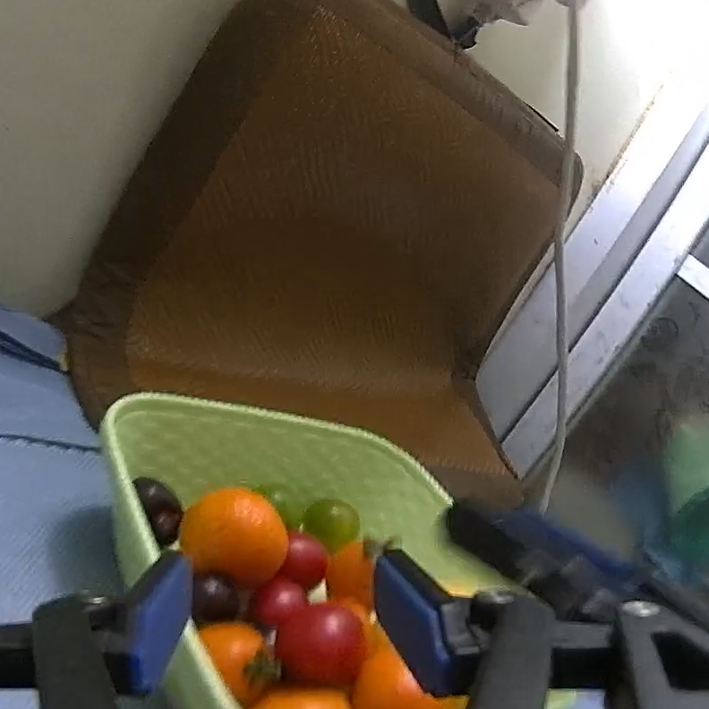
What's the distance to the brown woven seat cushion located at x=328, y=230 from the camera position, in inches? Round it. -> Maybe 16 in.
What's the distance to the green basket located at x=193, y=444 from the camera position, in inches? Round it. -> Maybe 11 in.
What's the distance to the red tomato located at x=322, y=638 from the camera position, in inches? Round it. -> Maybe 8 in.
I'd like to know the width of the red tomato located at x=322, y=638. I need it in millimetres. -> I'd put it at 28 mm.
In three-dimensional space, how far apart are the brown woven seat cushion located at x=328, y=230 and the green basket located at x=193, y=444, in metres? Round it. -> Roughly 0.19 m in a straight line.
